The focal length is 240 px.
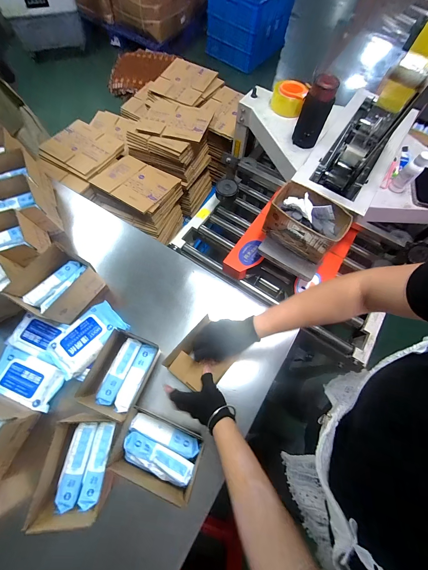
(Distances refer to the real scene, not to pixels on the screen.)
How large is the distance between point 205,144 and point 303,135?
1.635 ft

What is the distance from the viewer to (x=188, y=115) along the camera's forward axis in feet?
3.298

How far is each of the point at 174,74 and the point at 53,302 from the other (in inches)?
47.88

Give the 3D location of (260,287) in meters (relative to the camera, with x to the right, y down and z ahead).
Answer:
(0.153, 0.007, 0.795)

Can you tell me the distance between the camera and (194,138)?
0.931 metres

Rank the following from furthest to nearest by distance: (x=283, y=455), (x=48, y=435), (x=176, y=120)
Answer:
(x=176, y=120)
(x=48, y=435)
(x=283, y=455)

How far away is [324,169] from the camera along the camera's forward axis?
0.725 metres

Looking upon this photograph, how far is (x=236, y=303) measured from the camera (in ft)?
2.512

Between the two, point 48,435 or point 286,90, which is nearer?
point 48,435

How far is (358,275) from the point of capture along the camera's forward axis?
1.333 feet

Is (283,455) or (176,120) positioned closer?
(283,455)

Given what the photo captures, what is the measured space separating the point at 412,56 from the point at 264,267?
1.823ft

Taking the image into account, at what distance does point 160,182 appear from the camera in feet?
3.092

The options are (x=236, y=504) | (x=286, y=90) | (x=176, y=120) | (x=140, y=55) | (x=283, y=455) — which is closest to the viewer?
(x=236, y=504)

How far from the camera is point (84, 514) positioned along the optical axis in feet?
1.456

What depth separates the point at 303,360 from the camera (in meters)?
1.166

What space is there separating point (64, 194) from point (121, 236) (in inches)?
13.59

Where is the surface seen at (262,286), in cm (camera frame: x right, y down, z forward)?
(16.2, 0.6, 79.8)

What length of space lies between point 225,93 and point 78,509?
1.506m

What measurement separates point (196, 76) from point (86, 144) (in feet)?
2.045

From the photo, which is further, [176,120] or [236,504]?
[176,120]

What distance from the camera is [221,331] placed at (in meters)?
0.504

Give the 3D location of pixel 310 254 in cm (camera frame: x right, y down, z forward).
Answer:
(26.8, -8.4, 66.9)
